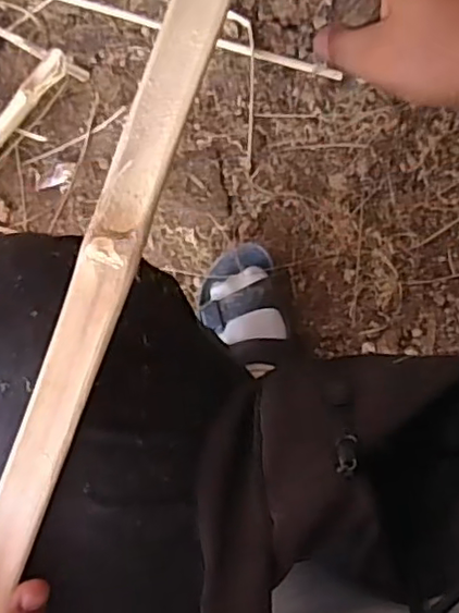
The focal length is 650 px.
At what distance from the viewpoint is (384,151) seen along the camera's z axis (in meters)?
0.770

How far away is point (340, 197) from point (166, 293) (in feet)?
1.370

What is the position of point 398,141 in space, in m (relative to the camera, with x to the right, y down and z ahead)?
(0.205, -0.198, 0.763)

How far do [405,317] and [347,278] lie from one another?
8.3 centimetres

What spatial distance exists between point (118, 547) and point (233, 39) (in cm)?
64.7

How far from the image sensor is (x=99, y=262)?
347mm

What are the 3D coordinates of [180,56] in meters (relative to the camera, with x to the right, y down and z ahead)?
(-0.024, -0.127, 0.337)

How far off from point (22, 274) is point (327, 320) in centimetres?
45.6

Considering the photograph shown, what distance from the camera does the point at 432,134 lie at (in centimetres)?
75.6

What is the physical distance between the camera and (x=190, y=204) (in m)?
0.804

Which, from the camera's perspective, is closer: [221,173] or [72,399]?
[72,399]

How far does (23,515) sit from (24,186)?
0.600m

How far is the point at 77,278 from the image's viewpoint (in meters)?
0.354

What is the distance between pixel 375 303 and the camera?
75.7 centimetres

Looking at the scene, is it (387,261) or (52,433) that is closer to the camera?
(52,433)

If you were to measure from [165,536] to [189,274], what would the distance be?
0.468 metres

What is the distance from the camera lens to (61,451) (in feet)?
1.171

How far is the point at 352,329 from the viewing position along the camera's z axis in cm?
76.2

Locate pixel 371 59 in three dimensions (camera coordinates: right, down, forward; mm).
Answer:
(72, -123, 320)

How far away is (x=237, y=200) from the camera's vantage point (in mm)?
802

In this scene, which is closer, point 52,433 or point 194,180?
point 52,433
